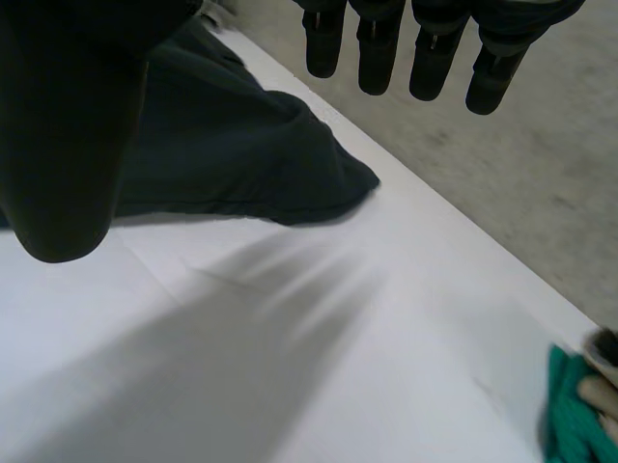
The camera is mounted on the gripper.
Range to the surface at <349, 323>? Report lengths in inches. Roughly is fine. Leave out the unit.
10
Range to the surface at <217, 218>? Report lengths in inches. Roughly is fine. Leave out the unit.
11
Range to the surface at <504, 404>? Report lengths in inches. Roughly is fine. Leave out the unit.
11
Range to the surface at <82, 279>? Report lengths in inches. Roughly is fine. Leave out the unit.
7
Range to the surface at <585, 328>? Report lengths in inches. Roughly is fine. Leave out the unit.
20
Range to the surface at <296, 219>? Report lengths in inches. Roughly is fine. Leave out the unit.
12
